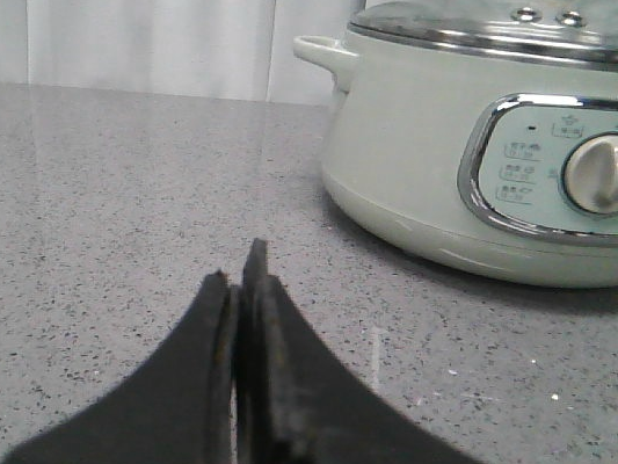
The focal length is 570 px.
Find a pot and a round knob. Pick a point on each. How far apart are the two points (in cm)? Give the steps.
Pot: at (470, 150), depth ≈ 29.6 cm
Round knob: at (590, 171), depth ≈ 27.6 cm
Gap in the image plane ≈ 5.1 cm
Depth gap = 29.6 − 27.6 = 2.0 cm
Total distance = √(gap in the image plane² + depth gap²) = √(5.1² + 2.0²) = 5.5 cm
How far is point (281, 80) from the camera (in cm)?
76.8
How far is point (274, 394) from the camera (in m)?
0.075
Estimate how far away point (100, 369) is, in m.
0.240
